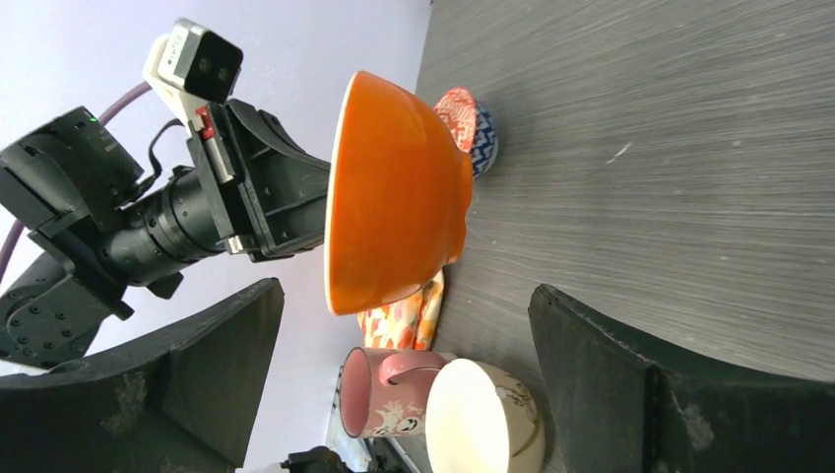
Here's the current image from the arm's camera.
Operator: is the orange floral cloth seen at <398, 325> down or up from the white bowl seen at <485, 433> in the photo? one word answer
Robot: up
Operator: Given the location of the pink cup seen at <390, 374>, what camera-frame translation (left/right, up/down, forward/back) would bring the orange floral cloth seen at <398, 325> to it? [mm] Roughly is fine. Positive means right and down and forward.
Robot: -2, 14, -152
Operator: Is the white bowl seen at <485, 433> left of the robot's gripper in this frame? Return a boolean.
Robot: False
